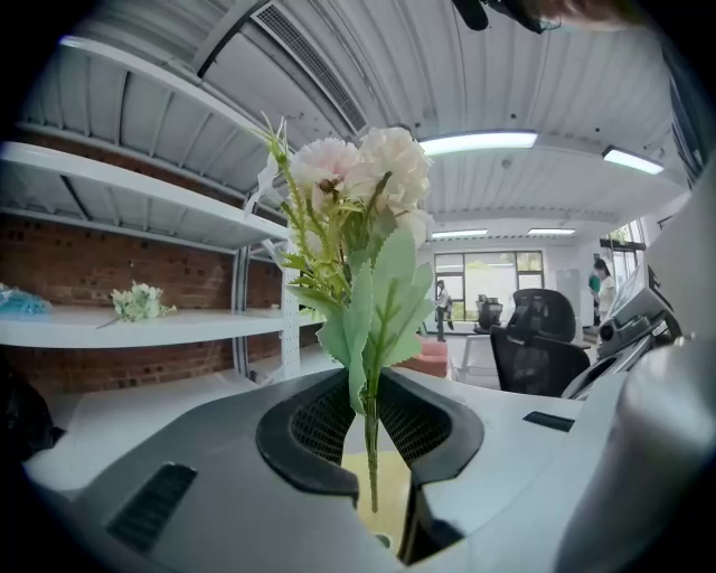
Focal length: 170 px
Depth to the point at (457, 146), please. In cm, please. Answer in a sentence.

Relative to the camera, the point at (457, 146) sits at a depth of 116.6 centimeters.

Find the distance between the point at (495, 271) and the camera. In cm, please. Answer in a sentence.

Along the camera's viewing axis, the point at (495, 271) is 453.5 centimeters out.

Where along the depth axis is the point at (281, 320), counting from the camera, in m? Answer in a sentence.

Along the camera's viewing axis, the point at (281, 320) is 0.717 meters out.

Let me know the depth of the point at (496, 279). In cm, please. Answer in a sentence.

Measured from the camera, the point at (496, 279) is 450.6 centimeters away.

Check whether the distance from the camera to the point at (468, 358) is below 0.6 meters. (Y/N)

N

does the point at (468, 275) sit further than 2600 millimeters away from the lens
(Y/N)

Y

